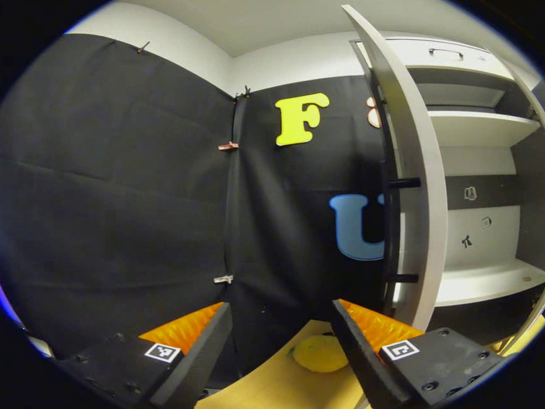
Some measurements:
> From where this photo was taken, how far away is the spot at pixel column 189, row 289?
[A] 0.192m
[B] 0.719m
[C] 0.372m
[B]
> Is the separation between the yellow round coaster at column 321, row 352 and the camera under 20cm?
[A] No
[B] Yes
[A]
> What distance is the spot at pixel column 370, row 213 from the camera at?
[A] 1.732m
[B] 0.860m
[B]
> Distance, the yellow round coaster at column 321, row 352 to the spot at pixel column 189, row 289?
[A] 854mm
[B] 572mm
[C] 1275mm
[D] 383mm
[B]
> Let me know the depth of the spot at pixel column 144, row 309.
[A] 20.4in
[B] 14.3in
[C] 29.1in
[A]
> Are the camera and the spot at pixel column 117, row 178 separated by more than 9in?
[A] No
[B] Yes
[B]
